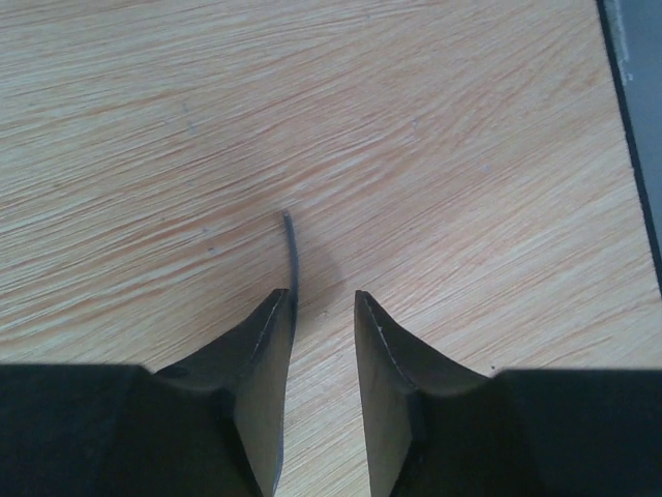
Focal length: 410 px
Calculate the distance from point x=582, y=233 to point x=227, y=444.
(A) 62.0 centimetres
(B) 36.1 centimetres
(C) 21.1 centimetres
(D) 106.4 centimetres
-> C
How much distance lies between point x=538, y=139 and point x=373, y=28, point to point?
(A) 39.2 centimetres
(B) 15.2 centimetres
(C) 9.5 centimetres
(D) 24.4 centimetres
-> C
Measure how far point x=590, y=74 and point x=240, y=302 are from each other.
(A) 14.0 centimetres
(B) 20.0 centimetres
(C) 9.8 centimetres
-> B
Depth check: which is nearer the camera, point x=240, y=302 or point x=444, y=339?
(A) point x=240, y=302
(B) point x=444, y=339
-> A
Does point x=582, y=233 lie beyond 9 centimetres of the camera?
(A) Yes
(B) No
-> A
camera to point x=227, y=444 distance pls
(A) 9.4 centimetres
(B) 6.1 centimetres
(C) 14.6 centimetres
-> B
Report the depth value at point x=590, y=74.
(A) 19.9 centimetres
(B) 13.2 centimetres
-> A
